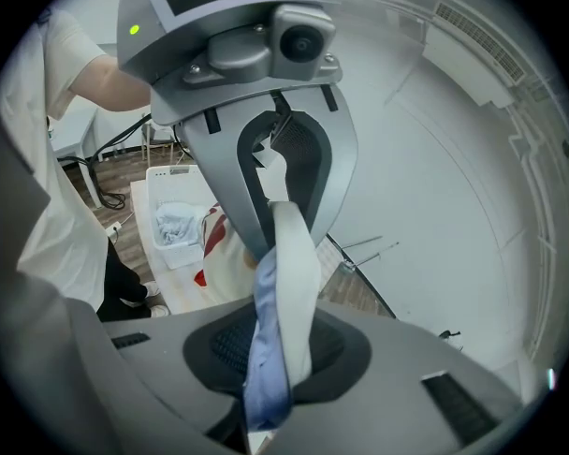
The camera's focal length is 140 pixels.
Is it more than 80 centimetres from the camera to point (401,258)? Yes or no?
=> Yes
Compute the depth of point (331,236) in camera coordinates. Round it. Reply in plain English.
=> It's roughly 222 centimetres from the lens.
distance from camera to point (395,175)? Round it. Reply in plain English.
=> 138 centimetres, roughly.
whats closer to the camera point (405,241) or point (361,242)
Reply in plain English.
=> Point (405,241) is in front.
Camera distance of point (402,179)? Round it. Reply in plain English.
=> 134 centimetres.
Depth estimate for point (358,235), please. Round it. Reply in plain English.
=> Approximately 194 centimetres.
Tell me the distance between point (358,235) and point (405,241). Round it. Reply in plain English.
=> Straight line: 64 centimetres.
